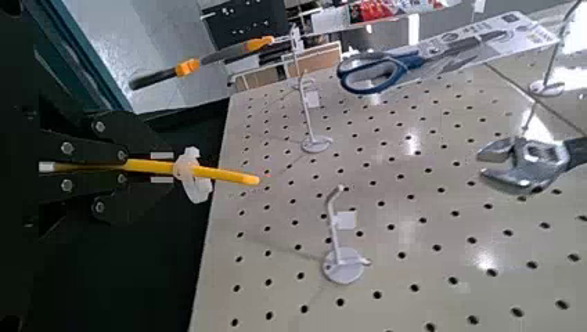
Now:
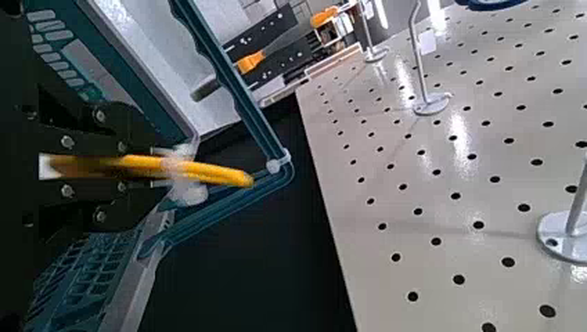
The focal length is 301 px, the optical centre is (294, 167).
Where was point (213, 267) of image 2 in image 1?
[114, 241]
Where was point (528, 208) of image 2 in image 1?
[331, 241]
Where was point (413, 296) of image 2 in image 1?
[237, 288]
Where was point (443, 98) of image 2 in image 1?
[325, 142]
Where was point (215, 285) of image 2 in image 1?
[110, 256]
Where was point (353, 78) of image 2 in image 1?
[277, 100]
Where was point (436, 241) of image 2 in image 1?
[268, 252]
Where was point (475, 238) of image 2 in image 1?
[291, 255]
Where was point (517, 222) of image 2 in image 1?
[319, 249]
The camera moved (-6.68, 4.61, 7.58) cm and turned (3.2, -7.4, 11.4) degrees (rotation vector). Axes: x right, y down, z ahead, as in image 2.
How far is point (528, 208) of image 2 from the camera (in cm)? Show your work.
Match in image 1: (331, 241)
Lens distortion: small
Corrected for the turn = (331, 241) rotated by (-3.2, 7.4, -11.4) degrees = (388, 248)
Parallax in x = 388 − 528 = -140 px
Pixels from centre = 388 − 294 = 94 px
Depth = (focal length × move right − pixels from centre × move ahead) ÷ parallax = (301 × (-6.68) − 94 × 7.58) ÷ (-140) = (-2010.68 − 712.52) ÷ (-140) = -2723.2 ÷ (-140) = 19.5 cm
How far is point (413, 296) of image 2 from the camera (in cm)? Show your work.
Match in image 1: (237, 288)
Lens distortion: small
Corrected for the turn = (237, 288) rotated by (-3.2, 7.4, -11.4) degrees = (302, 312)
Parallax in x = 302 − 413 = -111 px
Pixels from centre = 302 − 294 = 8 px
Depth = (focal length × move right − pixels from centre × move ahead) ÷ parallax = (301 × (-6.68) − 8 × 7.58) ÷ (-111) = (-2010.68 − 60.64) ÷ (-111) = -2071.32 ÷ (-111) = 18.7 cm
